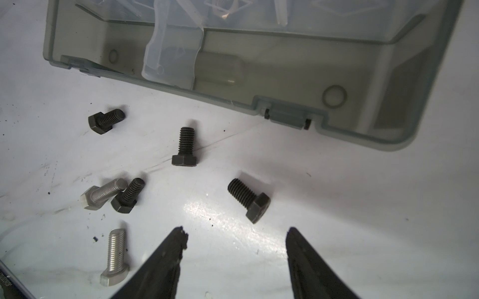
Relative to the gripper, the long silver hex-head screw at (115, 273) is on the left.
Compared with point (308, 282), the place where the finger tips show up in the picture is higher.
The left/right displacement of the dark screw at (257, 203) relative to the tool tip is 1.9 cm to the right.
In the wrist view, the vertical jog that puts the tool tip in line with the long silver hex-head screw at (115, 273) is 11.8 cm down.
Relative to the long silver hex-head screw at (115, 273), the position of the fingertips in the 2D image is higher.
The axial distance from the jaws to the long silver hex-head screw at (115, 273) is 4.3 cm.
